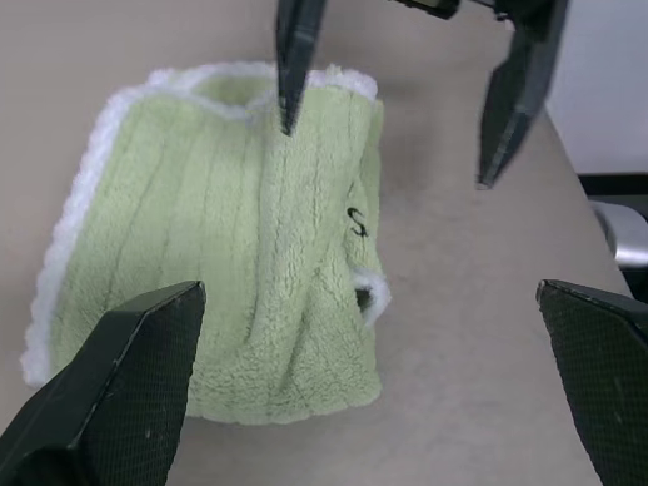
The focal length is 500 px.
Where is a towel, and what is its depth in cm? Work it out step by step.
Location: (227, 276)
Edges: (59, 219), (378, 255)
Apparent size = √((378 - 59)² + (255 - 219)²) = 321 px
Actual size ≈ 12.9 cm
Distance from the camera = focal length × actual size / apparent size = 500 × 12.9 / 321 = 20.1 cm
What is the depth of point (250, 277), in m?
0.18
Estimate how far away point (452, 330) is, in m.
0.19
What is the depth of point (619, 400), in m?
0.07
